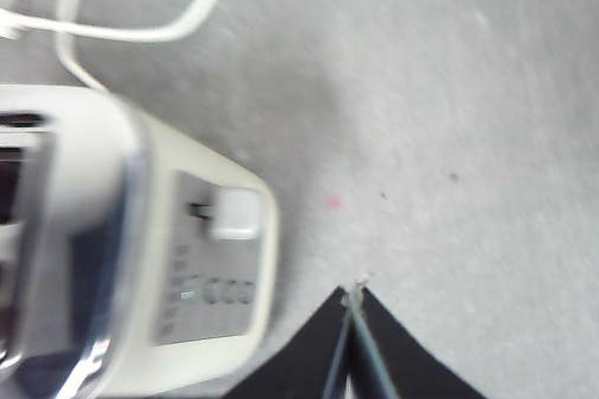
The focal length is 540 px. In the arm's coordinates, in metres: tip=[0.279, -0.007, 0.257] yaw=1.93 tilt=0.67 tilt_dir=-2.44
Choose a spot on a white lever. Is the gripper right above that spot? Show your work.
White lever: pixel (234, 214)
Where the gripper would land: (449, 322)
Gap right in the image ≈ -0.092 m
Gap up in the image ≈ 0.048 m
Image right, in the arm's axes = (cos(yaw), sin(yaw)) = (cos(1.93), sin(1.93)) = (-0.352, 0.936)
Image up, in the arm's axes = (-sin(yaw), cos(yaw)) = (-0.936, -0.352)
Move = gap right × image right + gap up × image up = -0.092 × (-0.352, 0.936) + 0.048 × (-0.936, -0.352) = (-0.013, -0.103) m
Goal = tip + move = (0.279, -0.007) + (-0.013, -0.103) = (0.266, -0.110) m
Length of the move = √((-0.013)² + (-0.103)²) = 0.104 m
Lined up (within 0.02 m)? 0.104 ≥ 0.02, so no
